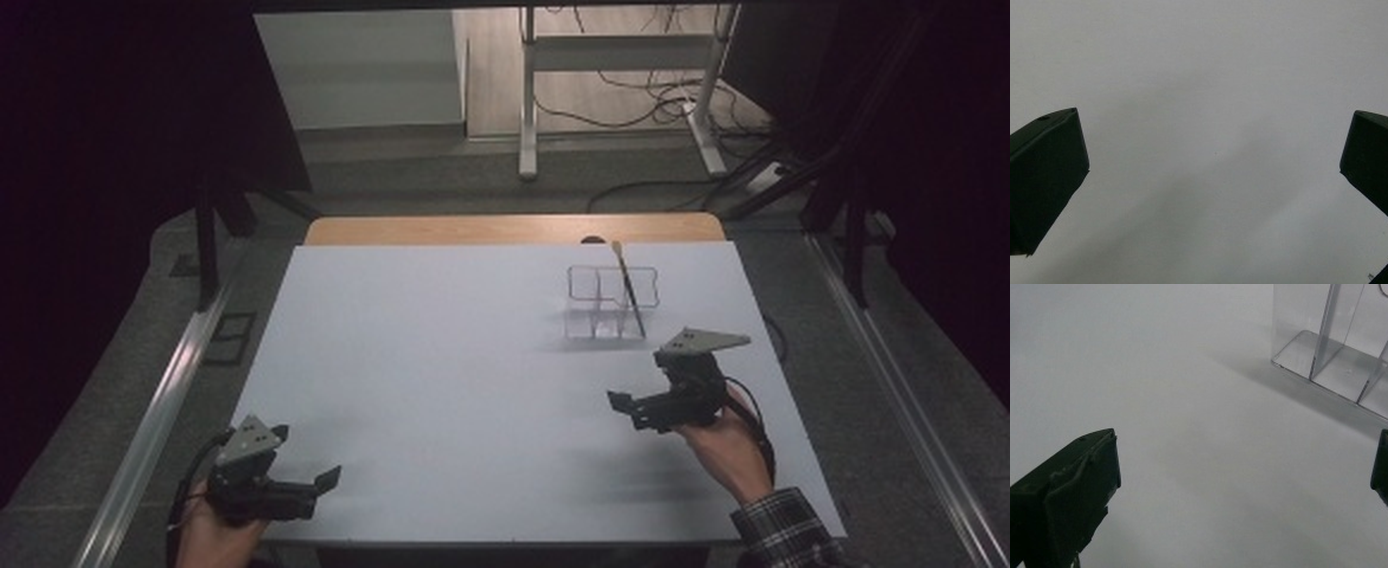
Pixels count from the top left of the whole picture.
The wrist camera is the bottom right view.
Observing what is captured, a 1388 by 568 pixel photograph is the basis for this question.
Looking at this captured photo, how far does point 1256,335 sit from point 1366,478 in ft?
0.555

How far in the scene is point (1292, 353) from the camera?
20.6 cm

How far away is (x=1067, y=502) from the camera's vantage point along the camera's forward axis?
6.4 centimetres

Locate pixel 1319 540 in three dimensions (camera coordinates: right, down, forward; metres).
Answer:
(0.073, 0.069, 0.149)

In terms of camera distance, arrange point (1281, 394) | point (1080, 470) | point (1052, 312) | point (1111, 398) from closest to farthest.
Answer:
point (1080, 470), point (1281, 394), point (1111, 398), point (1052, 312)

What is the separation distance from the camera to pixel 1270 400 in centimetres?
21.1

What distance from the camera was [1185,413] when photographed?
0.221 m

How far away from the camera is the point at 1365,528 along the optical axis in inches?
5.78

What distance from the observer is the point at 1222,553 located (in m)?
0.156

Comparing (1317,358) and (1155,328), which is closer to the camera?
(1317,358)

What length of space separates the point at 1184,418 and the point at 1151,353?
97 millimetres

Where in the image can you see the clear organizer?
(1371, 360)

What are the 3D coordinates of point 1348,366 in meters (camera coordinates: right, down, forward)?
(0.128, -0.051, 0.209)

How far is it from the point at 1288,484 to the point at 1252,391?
0.087 meters

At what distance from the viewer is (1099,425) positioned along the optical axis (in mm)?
233

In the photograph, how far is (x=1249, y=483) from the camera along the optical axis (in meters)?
0.176

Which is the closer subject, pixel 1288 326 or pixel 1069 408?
pixel 1288 326

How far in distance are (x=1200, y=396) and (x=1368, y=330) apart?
134 mm
